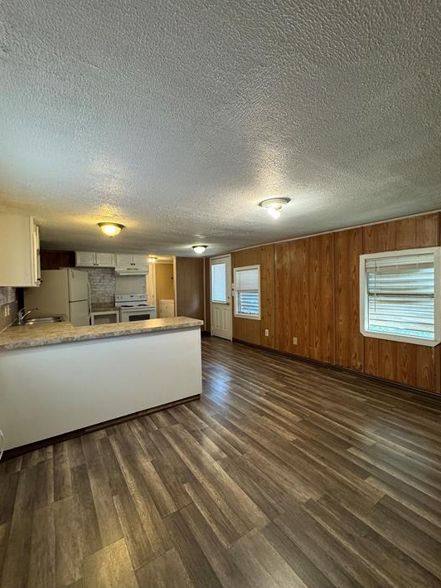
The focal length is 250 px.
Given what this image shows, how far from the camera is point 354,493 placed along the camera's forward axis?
5.64 ft

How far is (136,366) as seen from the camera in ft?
8.83

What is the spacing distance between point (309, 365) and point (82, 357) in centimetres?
358

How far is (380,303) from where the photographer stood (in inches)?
142

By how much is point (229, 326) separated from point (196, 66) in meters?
5.77

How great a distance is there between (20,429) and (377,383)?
418 centimetres

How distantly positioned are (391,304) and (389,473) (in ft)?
7.39

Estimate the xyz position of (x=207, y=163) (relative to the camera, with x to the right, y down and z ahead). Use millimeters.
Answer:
(-90, -870, 1667)

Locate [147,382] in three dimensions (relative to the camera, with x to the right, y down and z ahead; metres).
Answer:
(-0.82, 0.98, 2.77)

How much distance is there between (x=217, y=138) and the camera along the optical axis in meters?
1.38

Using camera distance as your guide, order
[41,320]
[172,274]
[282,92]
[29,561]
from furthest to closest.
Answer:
1. [172,274]
2. [41,320]
3. [29,561]
4. [282,92]

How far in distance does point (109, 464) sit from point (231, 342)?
444 centimetres

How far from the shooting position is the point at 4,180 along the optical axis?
184 cm

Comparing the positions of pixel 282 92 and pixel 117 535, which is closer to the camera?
pixel 282 92

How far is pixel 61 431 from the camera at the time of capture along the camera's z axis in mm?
2304

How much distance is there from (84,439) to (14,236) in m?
2.19

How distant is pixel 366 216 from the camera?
126 inches

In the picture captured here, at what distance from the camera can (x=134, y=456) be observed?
2.09m

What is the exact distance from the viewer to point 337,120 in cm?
126

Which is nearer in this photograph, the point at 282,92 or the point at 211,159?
the point at 282,92

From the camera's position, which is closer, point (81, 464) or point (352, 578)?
point (352, 578)

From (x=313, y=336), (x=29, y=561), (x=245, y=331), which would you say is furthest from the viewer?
(x=245, y=331)

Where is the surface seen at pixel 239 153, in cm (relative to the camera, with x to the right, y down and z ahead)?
(11, -87, 155)
